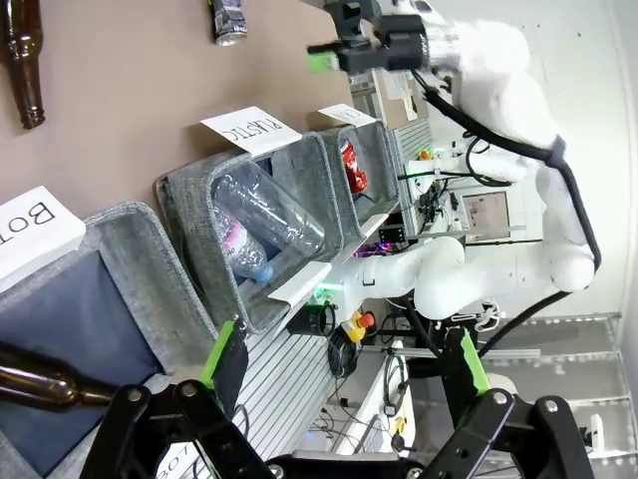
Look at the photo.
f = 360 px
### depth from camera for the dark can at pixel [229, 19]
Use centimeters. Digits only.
48.1

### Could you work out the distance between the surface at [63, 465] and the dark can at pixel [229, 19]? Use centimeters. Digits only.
64.2

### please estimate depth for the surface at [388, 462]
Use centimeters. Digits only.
8.1

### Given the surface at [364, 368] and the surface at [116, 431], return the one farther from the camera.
surface at [364, 368]

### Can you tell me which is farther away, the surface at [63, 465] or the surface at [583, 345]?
surface at [583, 345]

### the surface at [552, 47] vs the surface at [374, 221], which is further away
surface at [552, 47]

